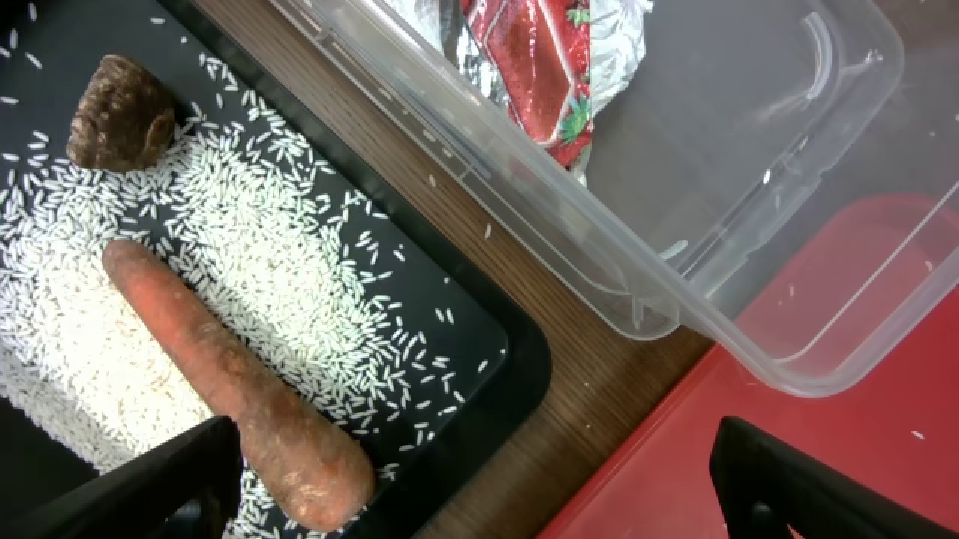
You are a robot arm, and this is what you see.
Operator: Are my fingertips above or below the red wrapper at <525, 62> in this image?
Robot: The fingertips appear below the red wrapper at <525, 62> in the image.
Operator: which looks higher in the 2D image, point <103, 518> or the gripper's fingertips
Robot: The gripper's fingertips are higher in the 2D image.
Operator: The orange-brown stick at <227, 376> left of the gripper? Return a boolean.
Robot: True
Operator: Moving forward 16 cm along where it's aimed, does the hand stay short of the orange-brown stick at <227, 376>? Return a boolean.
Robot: False
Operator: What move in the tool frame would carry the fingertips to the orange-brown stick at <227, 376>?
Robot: It's 9.9 cm to the left, 4.9 cm down and 8.2 cm forward in the gripper's frame.
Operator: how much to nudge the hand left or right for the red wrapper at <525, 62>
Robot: Maybe 1.8 cm to the right.
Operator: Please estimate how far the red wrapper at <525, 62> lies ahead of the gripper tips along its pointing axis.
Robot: Roughly 12.9 cm ahead of the tips.
